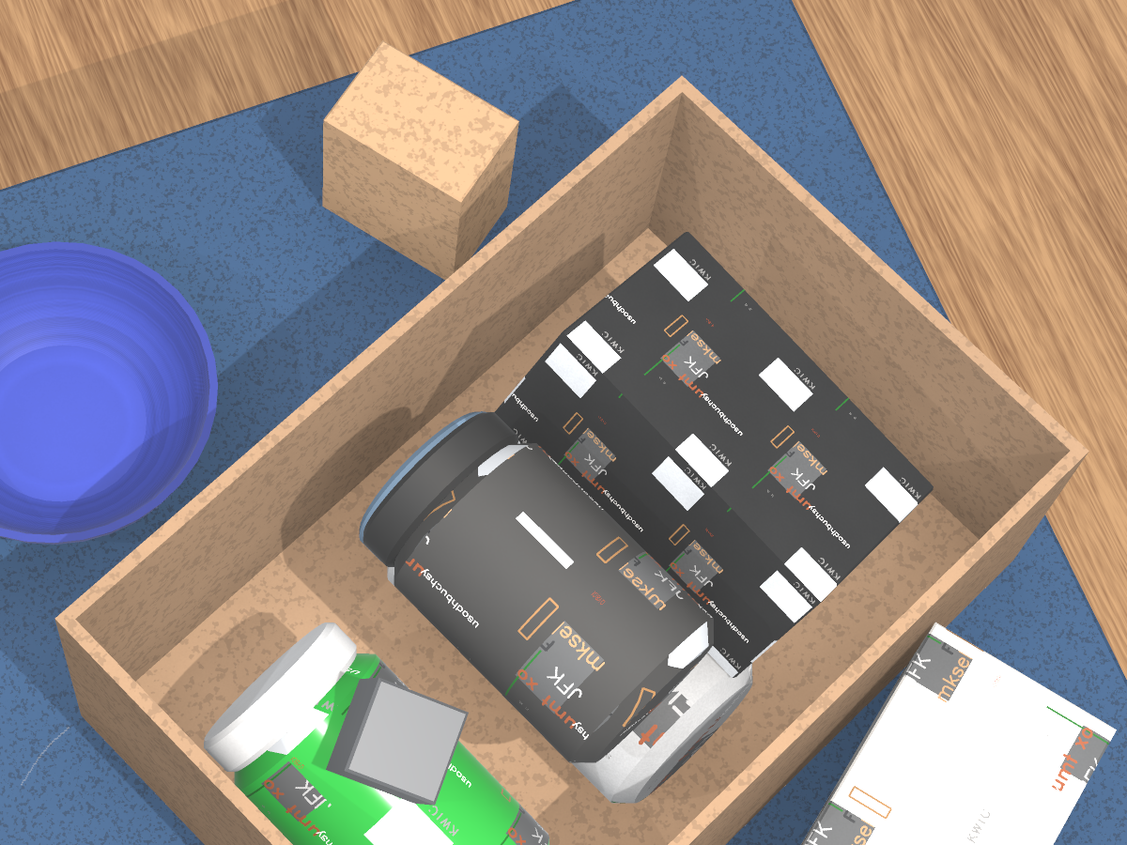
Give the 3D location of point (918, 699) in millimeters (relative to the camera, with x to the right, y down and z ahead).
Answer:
(126, 98, 1051)

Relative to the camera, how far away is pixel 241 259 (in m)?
1.163

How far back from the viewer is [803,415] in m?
1.031

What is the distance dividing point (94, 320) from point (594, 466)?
0.227m

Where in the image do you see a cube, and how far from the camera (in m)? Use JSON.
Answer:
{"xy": [397, 741], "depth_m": 0.973}

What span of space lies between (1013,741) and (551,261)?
0.806 ft

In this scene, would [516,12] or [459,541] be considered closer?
[459,541]

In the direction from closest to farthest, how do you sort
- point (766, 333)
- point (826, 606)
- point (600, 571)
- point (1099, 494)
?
point (600, 571) → point (766, 333) → point (826, 606) → point (1099, 494)

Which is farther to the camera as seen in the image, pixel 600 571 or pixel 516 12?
pixel 516 12

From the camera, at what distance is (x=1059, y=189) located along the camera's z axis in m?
2.120

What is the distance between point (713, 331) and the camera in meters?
1.031

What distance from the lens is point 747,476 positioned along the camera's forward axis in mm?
1006

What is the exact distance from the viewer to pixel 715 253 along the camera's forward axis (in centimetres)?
114.6

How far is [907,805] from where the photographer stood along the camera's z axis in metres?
1.037

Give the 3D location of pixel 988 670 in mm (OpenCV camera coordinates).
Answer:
(152, 89, 1057)

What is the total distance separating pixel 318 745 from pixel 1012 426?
27.1 cm

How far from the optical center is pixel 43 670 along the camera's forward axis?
109.7 cm

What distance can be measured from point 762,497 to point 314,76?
45.68 inches
